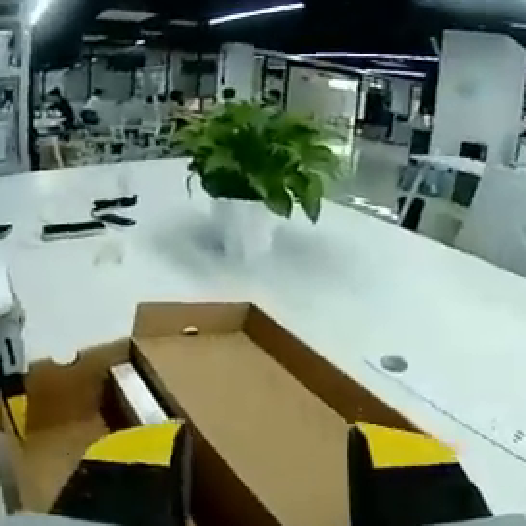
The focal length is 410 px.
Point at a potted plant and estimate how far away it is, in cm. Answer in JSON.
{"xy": [264, 160], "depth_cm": 78.6}
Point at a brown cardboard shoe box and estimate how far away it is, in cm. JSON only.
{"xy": [268, 407], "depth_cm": 36.1}
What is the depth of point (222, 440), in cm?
29.6
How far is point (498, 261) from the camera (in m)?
1.02
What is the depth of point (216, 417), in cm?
32.5
